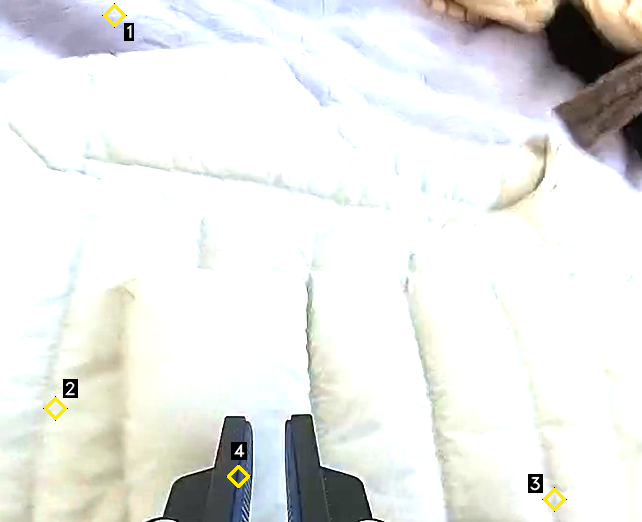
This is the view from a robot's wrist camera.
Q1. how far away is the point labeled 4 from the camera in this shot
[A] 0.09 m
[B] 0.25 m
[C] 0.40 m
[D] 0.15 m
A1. A

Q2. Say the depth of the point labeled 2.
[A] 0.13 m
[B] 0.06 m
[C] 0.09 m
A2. A

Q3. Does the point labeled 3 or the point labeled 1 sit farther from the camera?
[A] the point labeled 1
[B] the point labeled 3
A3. A

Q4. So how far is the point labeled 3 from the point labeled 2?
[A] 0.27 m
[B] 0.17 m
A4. B

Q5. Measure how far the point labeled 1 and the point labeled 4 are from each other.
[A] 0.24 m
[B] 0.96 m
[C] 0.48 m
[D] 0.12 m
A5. A

